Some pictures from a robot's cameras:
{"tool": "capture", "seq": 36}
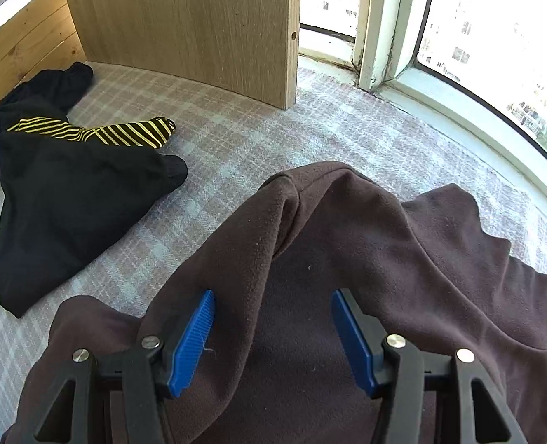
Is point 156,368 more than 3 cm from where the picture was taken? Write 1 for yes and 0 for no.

1

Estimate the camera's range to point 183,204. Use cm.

18.8 cm

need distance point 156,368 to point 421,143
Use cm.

24.5 cm

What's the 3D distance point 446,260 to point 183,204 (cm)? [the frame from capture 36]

19.7 cm

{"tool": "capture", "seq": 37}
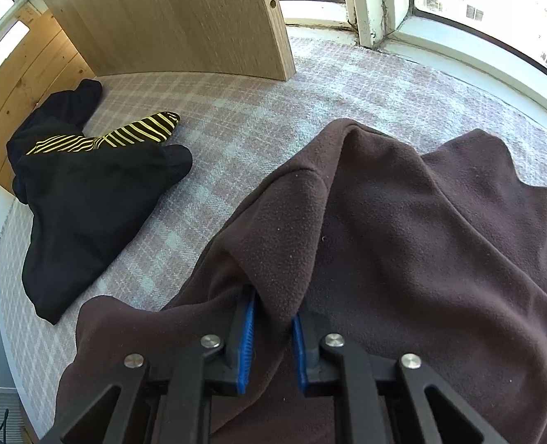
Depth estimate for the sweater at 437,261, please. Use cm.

10.8 cm

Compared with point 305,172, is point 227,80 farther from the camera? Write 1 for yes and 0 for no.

1

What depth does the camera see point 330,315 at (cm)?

11.8 cm

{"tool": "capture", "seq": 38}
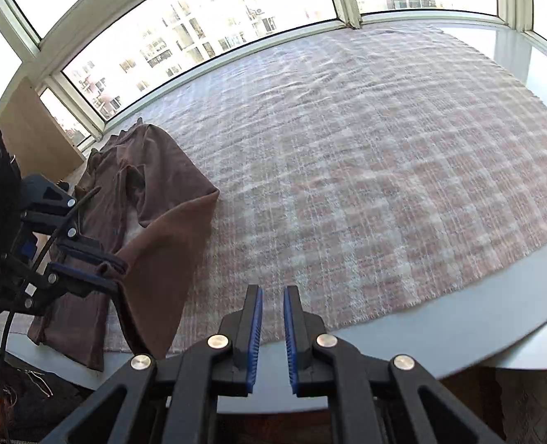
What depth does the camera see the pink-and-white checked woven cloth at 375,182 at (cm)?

20.6 cm

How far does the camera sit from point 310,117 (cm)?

29.0 cm

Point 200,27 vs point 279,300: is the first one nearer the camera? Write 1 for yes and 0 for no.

0

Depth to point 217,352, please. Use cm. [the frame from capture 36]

11.6 cm

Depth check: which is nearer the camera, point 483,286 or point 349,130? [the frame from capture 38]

Point 483,286

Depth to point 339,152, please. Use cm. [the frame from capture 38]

24.1 cm

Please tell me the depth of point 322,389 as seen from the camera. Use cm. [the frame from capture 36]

12.0 cm

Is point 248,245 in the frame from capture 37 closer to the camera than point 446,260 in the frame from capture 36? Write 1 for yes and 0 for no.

1

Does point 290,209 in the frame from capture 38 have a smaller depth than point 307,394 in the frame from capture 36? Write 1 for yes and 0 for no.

0

